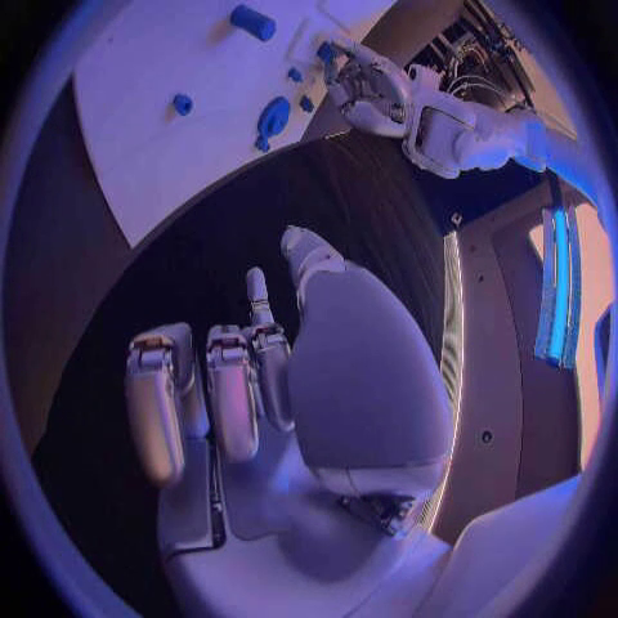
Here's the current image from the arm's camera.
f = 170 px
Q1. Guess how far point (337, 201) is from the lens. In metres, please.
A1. 0.94 m

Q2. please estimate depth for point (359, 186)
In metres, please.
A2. 1.08 m

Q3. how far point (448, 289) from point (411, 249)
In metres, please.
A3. 0.95 m

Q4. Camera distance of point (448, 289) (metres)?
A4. 1.74 m

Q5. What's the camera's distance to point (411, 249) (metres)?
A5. 1.37 m

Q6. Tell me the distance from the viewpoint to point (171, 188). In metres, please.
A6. 0.17 m

